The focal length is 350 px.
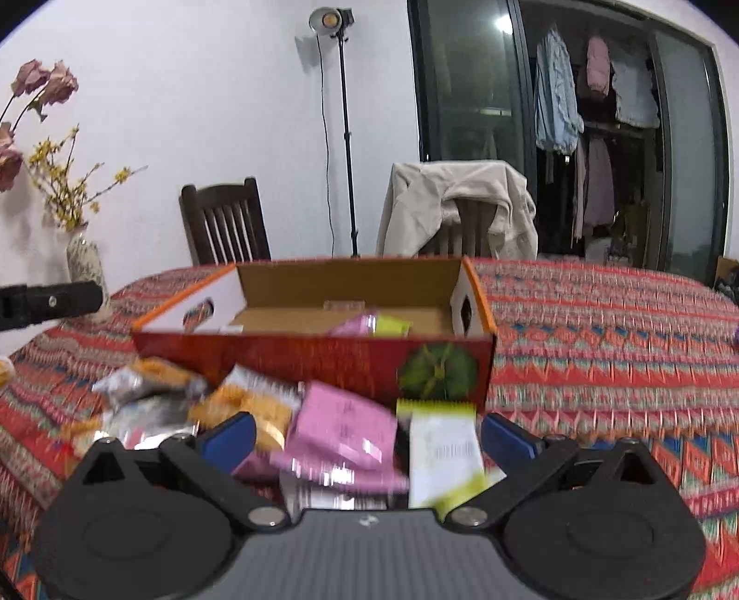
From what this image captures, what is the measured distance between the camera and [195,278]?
0.732 metres

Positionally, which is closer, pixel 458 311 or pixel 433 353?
pixel 433 353

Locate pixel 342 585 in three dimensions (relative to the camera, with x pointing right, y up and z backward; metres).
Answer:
(-0.004, -0.040, -0.036)

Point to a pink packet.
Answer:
(355, 326)

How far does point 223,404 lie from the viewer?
0.197 m

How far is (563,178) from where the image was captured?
269.2cm

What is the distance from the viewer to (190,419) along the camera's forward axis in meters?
0.185

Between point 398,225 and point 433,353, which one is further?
point 398,225

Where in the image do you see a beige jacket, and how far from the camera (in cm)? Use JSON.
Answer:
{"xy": [469, 180], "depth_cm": 113.3}

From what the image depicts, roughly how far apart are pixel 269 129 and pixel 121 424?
1476 millimetres

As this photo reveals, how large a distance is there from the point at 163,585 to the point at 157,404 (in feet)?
0.714

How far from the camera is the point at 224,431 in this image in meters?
0.102

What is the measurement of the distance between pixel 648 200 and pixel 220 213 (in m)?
4.003

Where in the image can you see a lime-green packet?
[392, 326]

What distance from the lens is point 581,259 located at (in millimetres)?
3119

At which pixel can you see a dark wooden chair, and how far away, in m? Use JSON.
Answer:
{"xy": [225, 221], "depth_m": 1.081}

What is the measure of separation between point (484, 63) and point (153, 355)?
7.388 feet

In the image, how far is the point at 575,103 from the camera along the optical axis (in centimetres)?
193.6

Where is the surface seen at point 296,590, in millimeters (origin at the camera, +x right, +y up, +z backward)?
(-10, -40, -35)

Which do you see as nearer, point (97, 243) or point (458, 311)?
point (458, 311)

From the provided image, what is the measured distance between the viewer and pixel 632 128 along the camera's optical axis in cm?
225.2

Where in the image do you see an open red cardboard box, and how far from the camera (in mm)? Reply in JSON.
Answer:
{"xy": [322, 356], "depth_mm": 246}
